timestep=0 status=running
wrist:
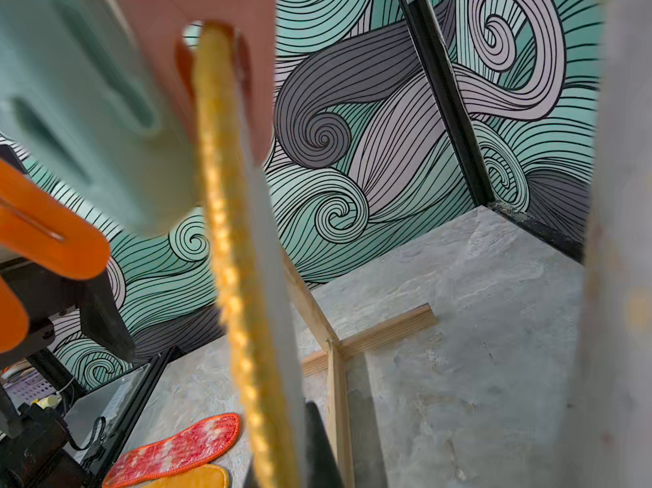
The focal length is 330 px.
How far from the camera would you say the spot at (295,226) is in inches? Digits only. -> 26.9
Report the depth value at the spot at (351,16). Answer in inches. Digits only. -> 22.0
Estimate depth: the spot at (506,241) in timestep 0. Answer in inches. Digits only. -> 19.0
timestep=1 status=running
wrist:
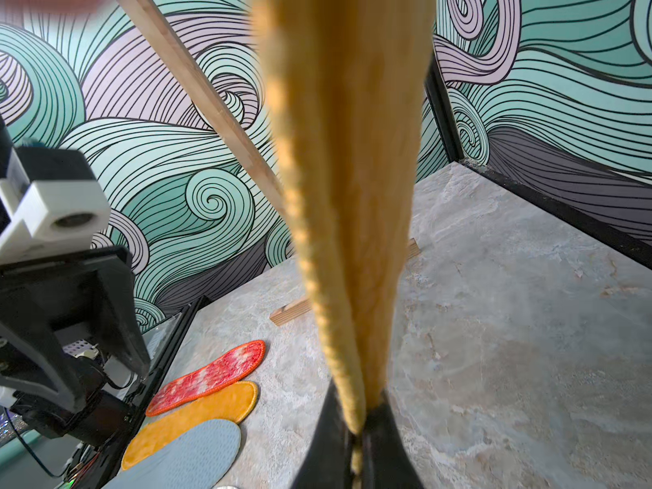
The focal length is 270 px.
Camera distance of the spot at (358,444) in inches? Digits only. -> 2.7
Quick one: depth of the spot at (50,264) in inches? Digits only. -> 8.7
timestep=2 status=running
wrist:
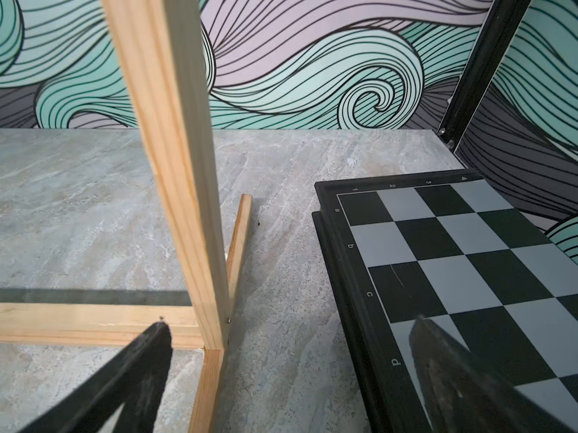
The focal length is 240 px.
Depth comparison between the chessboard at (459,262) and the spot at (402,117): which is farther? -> spot at (402,117)
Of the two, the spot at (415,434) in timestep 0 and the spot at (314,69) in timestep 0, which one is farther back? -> spot at (314,69) in timestep 0
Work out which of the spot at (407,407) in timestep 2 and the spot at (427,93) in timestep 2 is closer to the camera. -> spot at (407,407) in timestep 2
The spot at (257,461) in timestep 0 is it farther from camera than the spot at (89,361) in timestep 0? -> no
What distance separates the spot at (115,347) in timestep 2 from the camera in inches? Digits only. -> 7.1
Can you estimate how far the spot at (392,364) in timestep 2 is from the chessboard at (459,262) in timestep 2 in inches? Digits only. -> 3.9
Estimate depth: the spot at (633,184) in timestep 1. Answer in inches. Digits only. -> 9.4
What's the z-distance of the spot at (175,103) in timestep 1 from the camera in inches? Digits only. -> 22.9
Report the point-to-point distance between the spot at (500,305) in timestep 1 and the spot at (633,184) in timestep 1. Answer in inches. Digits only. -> 6.5
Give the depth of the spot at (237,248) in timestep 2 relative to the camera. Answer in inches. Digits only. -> 8.7
